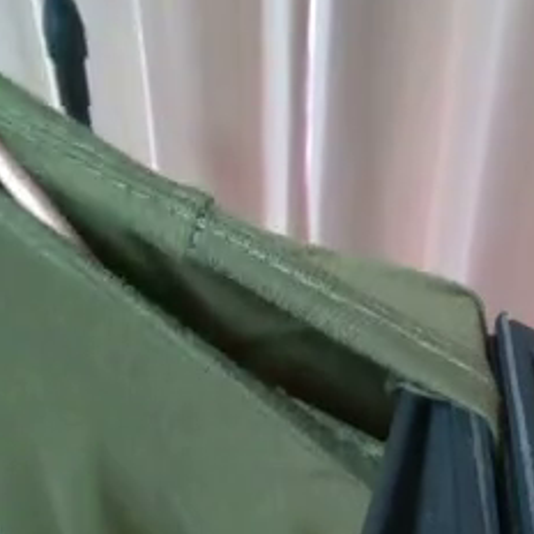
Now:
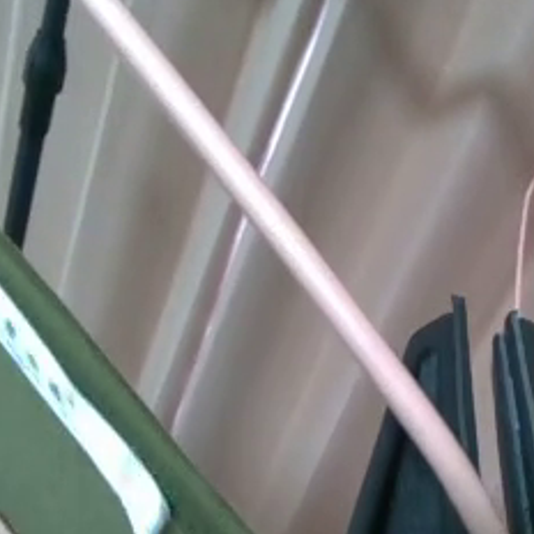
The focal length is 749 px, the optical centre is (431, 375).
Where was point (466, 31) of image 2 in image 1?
out of view
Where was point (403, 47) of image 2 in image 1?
out of view
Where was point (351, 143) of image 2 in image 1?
[386, 12]
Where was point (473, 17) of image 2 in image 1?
out of view
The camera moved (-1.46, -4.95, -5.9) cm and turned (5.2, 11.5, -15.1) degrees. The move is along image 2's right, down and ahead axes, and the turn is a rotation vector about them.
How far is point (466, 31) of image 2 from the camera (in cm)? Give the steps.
Same point in image 1: out of view, so can't triangulate
Estimated depth ≈ 63.2 cm
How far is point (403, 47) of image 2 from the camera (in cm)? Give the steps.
Same point in image 1: out of view, so can't triangulate
Estimated depth ≈ 65.1 cm
